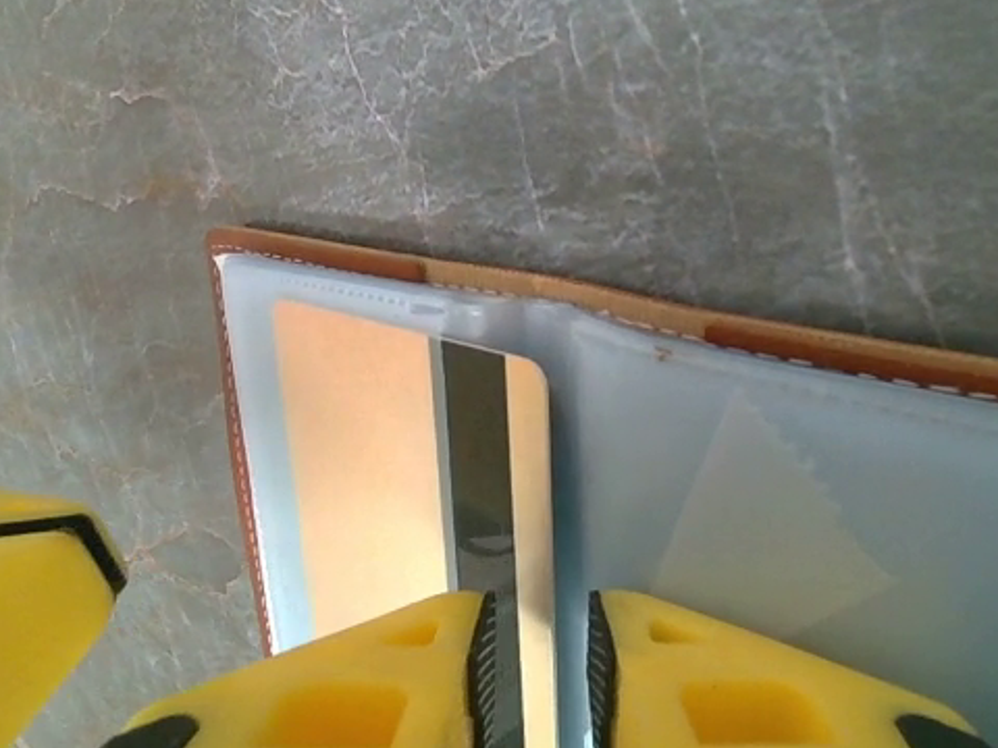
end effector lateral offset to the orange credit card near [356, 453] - 27 mm to the left
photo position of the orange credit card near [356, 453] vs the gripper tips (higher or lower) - higher
